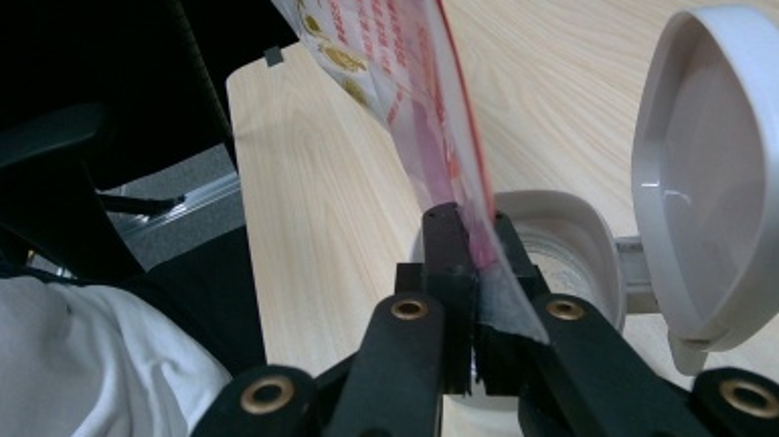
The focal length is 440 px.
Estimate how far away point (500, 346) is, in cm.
7.9
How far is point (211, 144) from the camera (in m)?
1.298
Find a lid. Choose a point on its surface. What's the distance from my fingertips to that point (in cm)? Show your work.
Where the fingertips would meet: at (458, 245), depth ≈ 11.2 cm
Lid: at (739, 148), depth ≈ 9.9 cm
Forward = object depth - fingertip depth = 9.9 - 11.2 = -1.3 cm
Right of the fingertips ≈ 6.3 cm
Down from the fingertips ≈ -2.3 cm
Straight-line distance = √(forward² + right² + down²) = √((-1.3)² + 6.3² + (-2.3)²) = 6.8 cm
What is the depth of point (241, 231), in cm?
49.3
